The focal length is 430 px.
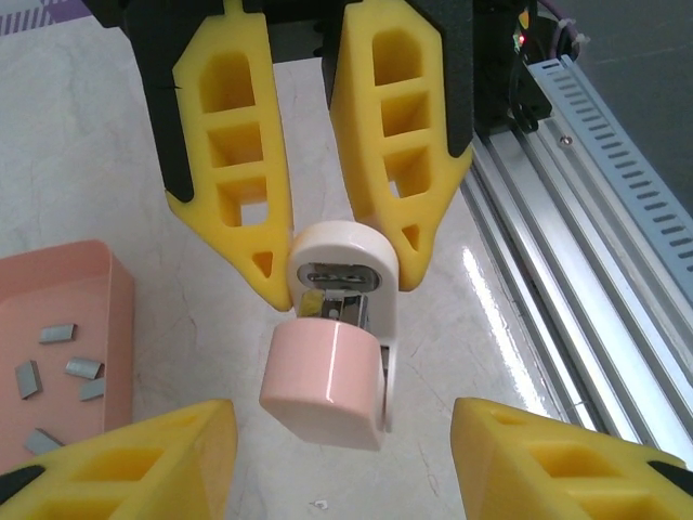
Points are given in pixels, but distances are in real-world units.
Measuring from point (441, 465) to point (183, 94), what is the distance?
0.263 meters

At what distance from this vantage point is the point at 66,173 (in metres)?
0.413

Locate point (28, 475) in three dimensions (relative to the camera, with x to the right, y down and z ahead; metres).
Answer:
(-0.045, 0.031, 0.061)

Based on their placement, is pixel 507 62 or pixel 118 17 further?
pixel 507 62

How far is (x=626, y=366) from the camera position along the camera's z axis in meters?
0.283

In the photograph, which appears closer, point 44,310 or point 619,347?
point 619,347

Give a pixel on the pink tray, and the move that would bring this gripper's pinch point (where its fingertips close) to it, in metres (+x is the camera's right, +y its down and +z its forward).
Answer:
(119, 337), offset (-0.158, 0.019, 0.209)

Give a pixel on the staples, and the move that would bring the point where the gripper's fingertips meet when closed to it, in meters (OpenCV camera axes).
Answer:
(82, 367), offset (-0.192, 0.044, 0.220)

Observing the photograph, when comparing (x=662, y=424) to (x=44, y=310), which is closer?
(x=662, y=424)

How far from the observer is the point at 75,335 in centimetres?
33.1

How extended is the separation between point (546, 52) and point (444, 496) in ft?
1.392

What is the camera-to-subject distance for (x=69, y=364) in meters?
0.315

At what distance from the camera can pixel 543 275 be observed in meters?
0.318

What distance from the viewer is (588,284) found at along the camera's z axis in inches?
12.26

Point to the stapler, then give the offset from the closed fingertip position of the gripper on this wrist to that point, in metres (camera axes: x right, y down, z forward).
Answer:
(325, 379), offset (-0.004, -0.012, -0.011)

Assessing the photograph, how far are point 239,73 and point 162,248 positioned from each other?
303 mm

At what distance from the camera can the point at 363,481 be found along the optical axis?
0.267 metres

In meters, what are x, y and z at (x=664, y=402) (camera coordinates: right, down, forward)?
(0.209, 0.091, 0.271)

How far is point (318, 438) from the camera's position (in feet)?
0.337
